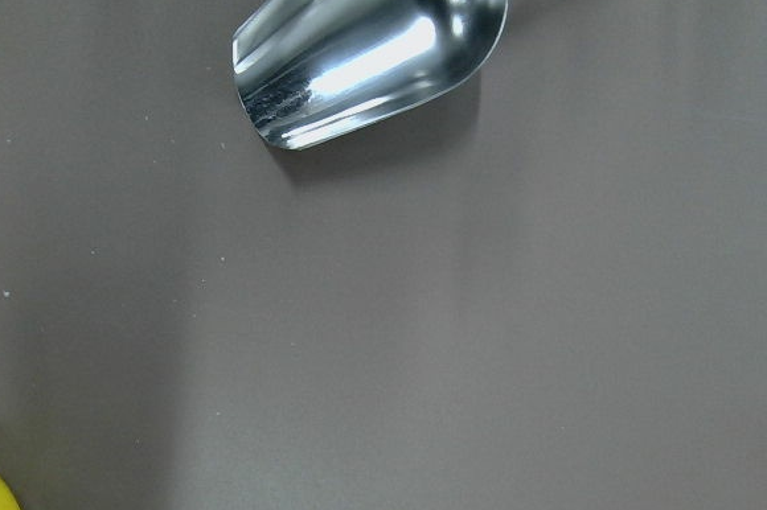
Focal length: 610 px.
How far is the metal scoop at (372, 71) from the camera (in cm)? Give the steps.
Physical size ≈ 12.6 cm
Edges: (234, 71), (475, 71)
Size in the image = 475 - 234 = 241 px
Distance = focal length × physical size / size in the image = 610 × 12.6 / 241 = 31.9 cm
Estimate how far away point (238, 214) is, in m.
0.339
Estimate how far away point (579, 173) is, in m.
0.350
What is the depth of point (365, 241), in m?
0.344
